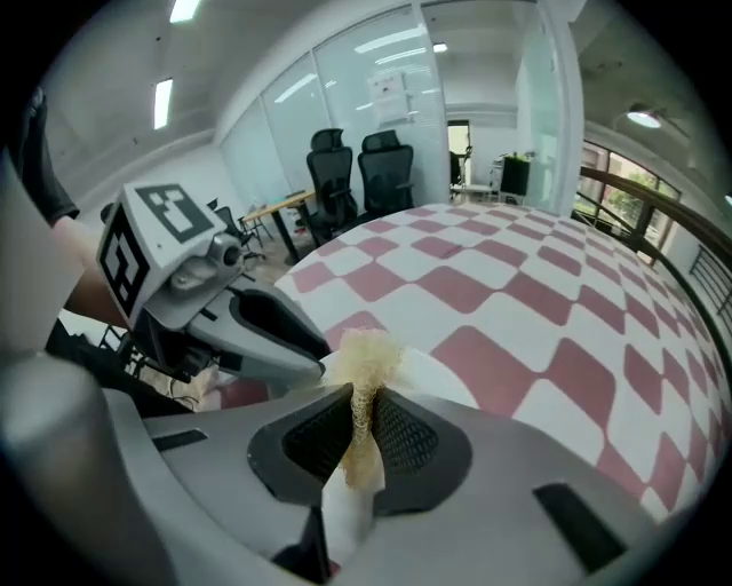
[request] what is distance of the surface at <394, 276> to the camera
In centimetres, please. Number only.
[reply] 24.3
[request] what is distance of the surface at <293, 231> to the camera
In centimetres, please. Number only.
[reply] 249.6
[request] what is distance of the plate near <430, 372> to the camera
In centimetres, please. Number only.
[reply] 12.4
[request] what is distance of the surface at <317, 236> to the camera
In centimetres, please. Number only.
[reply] 168.6
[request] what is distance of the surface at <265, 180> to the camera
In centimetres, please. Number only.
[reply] 223.8
